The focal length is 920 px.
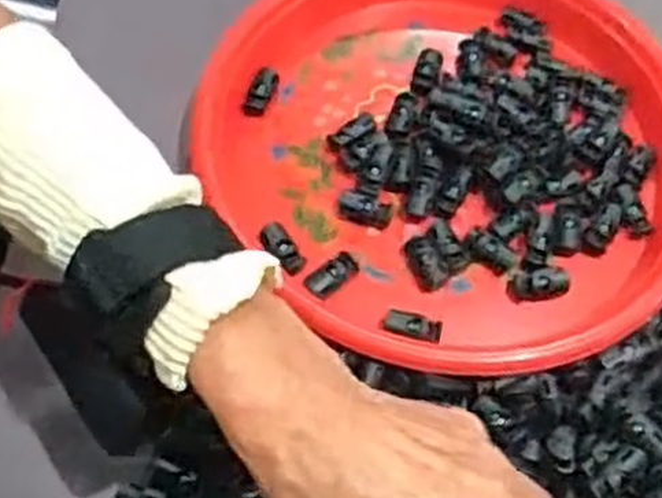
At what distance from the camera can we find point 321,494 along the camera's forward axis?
29.8cm

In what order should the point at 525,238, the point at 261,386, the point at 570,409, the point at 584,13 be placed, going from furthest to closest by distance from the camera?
1. the point at 584,13
2. the point at 525,238
3. the point at 570,409
4. the point at 261,386

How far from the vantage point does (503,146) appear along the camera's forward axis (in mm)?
472

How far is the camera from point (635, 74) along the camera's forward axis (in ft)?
1.663

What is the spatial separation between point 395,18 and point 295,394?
0.294 meters

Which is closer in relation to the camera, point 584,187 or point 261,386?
point 261,386

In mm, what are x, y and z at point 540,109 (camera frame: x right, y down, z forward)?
(111, -74, 487)

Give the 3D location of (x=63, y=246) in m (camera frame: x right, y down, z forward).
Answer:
(-0.090, -0.001, 0.314)

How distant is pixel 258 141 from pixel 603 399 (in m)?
0.218

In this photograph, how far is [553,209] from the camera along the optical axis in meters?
0.463

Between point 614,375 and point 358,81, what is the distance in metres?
0.214

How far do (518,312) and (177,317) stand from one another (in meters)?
0.198

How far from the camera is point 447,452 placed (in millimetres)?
316

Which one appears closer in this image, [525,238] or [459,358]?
[459,358]

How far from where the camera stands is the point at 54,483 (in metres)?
0.394

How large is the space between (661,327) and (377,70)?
20.6 cm

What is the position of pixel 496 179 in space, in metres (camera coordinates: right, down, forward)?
(0.084, -0.035, 0.463)

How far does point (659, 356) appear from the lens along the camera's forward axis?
1.350 feet

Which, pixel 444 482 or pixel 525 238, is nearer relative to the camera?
pixel 444 482

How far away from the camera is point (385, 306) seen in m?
0.443

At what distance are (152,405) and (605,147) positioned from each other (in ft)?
0.905

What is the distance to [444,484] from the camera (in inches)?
11.97

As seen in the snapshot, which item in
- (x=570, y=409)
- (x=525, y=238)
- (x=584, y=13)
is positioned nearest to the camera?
(x=570, y=409)
